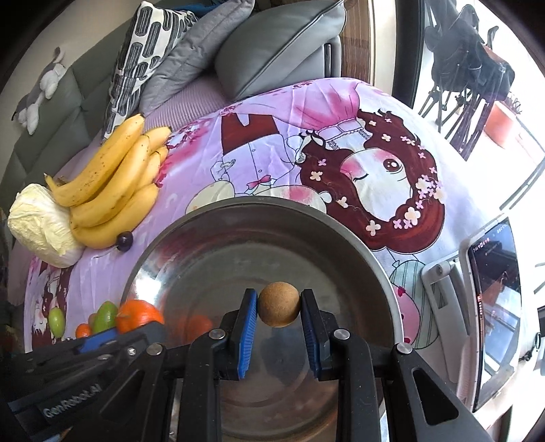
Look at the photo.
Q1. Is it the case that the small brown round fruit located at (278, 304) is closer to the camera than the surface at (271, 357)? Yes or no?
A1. yes

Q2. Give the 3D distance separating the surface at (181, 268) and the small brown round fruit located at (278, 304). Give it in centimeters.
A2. 12.1 cm

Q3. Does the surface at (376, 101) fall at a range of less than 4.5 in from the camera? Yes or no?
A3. no

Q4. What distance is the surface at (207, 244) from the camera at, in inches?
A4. 7.3 in

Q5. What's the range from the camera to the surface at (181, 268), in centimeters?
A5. 18.5 cm

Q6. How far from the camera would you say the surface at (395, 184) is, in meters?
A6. 0.176 m

